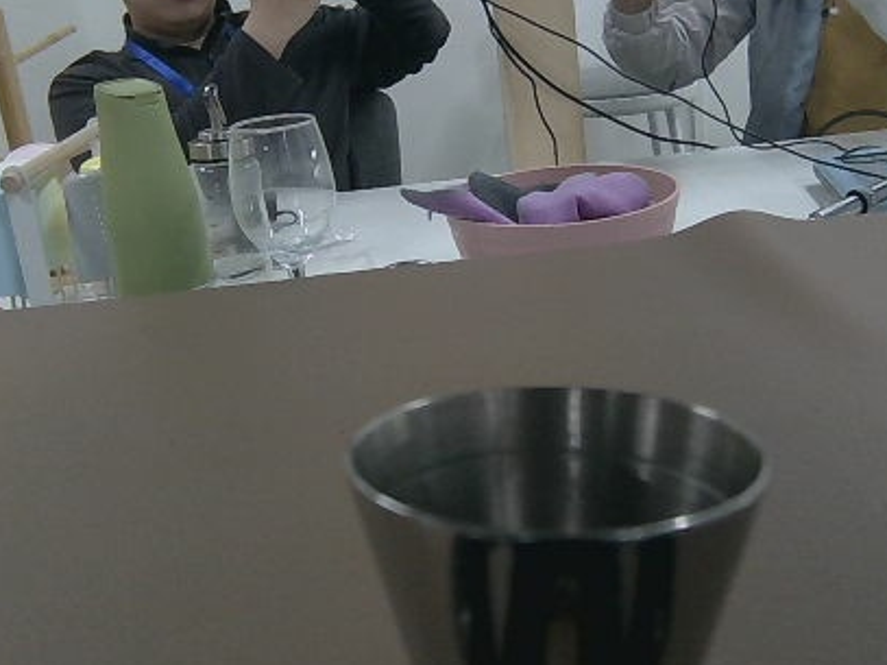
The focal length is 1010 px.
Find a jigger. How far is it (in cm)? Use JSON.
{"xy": [569, 585], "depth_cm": 15.6}
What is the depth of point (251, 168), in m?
0.724
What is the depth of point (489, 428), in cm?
21.4
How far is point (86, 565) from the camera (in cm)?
37.3
